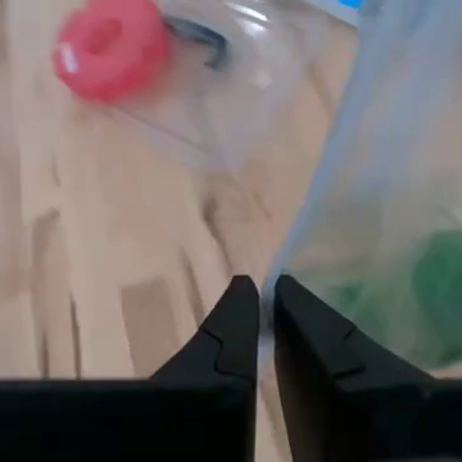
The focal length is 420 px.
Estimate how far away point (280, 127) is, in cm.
37.3
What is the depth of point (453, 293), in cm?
29.3
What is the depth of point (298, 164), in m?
0.36
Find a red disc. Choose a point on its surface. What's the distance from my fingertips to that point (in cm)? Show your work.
Where the fingertips would meet: pixel (261, 300), depth ≈ 10.9 cm
Red disc: pixel (112, 46), depth ≈ 44.3 cm
Ahead = object depth - fingertip depth = 44.3 - 10.9 = 33.4 cm
Right of the fingertips ≈ -12.7 cm
Down from the fingertips ≈ -21.4 cm
Total distance = sqrt(ahead^2 + right^2 + down^2) = sqrt(33.4^2 + (-12.7)^2 + (-21.4)^2) = 41.7 cm
